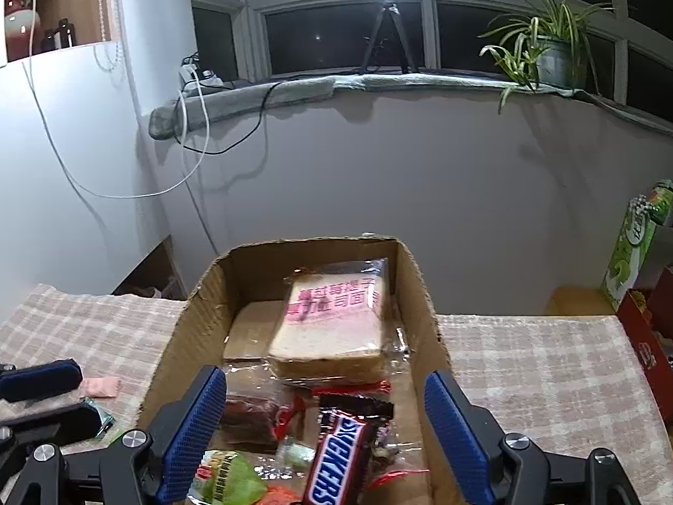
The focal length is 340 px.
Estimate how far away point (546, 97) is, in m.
0.427
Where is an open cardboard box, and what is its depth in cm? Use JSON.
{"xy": [429, 323], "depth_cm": 20.5}
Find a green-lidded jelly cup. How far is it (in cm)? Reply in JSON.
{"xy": [227, 478], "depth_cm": 16.1}
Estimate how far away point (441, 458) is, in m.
0.161
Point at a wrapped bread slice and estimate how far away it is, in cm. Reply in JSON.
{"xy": [331, 332], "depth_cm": 23.0}
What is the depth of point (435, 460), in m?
0.169
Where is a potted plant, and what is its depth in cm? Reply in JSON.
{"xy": [542, 49], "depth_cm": 33.6}
